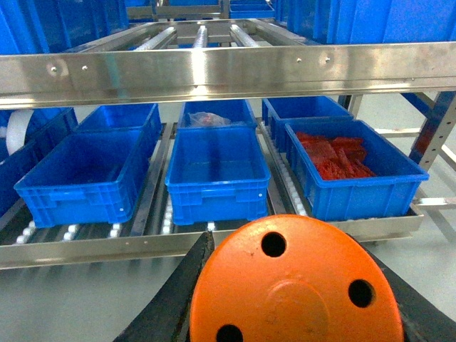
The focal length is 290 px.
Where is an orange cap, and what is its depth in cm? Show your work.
Position in the image: (295, 284)
Edges: (198, 277), (385, 277)
Size in pixels = 385 − 198 = 187 px
True size ≈ 4.3 cm
Distance = focal length × true size / size in pixels = 290 × 4.3 / 187 = 6.7 cm
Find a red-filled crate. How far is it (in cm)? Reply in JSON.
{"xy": [348, 167], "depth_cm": 109.3}
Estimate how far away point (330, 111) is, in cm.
150.4
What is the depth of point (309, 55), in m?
0.567
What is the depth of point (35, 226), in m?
0.971
